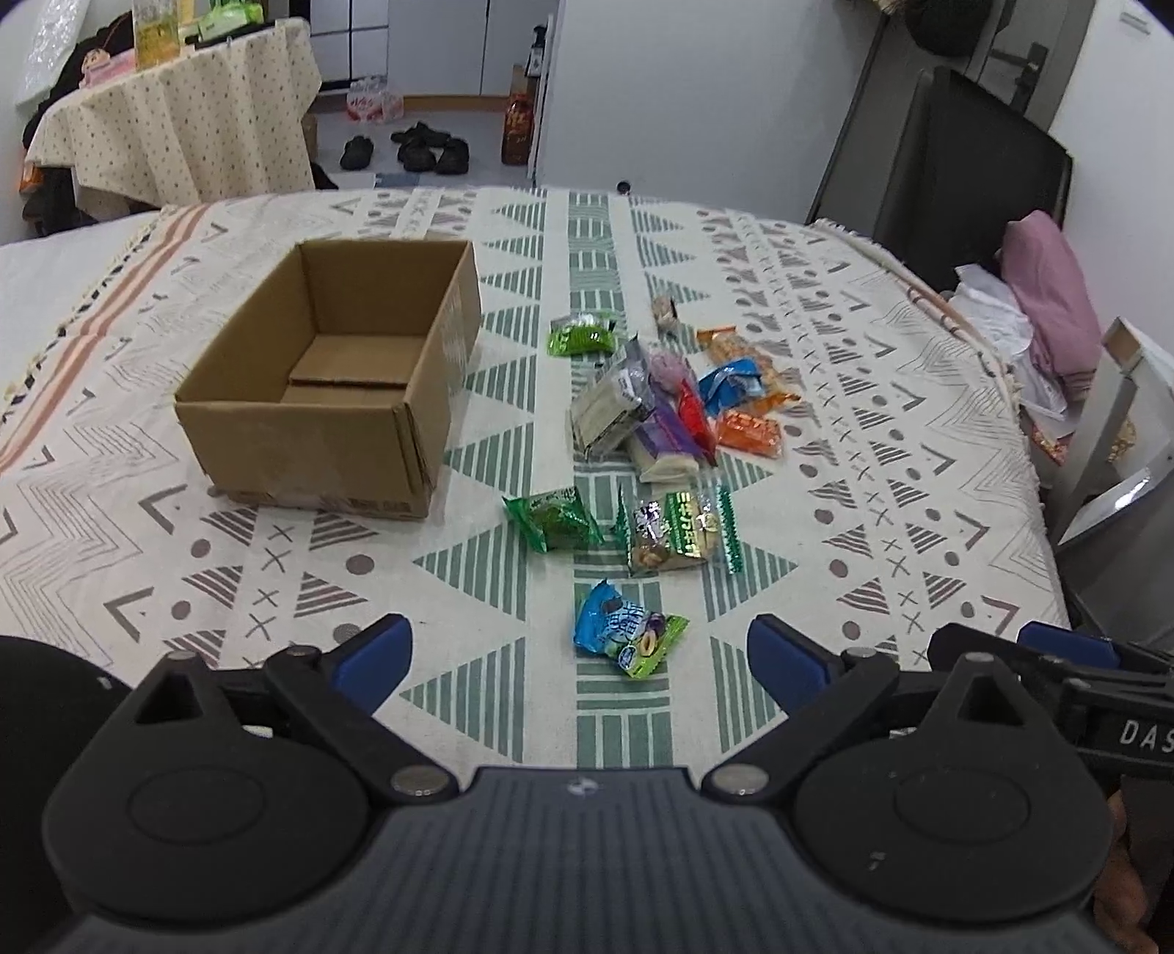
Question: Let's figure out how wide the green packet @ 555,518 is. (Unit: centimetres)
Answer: I'd put it at 4.6 cm.

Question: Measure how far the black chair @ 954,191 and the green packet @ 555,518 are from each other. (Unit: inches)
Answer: roughly 32.1 in

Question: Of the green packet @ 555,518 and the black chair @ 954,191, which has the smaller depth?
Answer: That's the green packet.

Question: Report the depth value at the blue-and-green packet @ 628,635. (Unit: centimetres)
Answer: 29.4 cm, roughly.

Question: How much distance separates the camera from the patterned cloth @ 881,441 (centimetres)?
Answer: About 44.8 cm.

